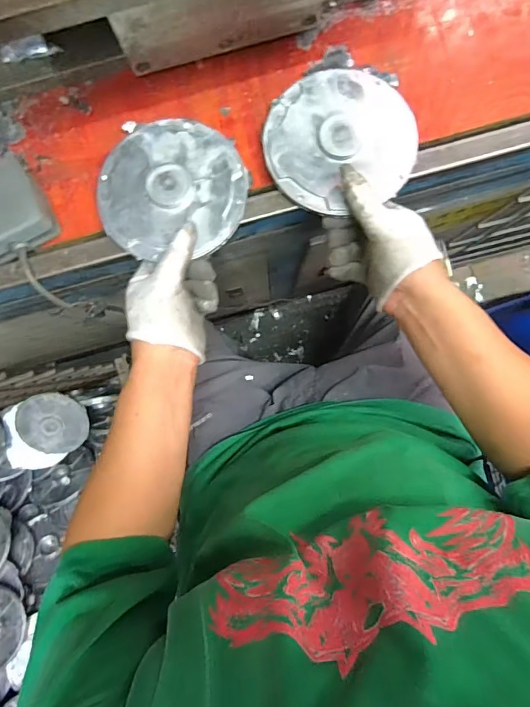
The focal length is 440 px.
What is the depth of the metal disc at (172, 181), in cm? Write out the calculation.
Opposite edges: (96, 188), (249, 188)
True size ≈ 14.5 cm
Apparent size = 249 - 96 = 153 px
Distance = focal length * true size / apparent size = 440 * 14.5 / 153 = 41.7 cm
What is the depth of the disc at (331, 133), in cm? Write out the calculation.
Opposite edges: (262, 142), (418, 142)
True size ≈ 14.6 cm
Apparent size = 418 - 262 = 156 px
Distance = focal length * true size / apparent size = 440 * 14.6 / 156 = 41.2 cm
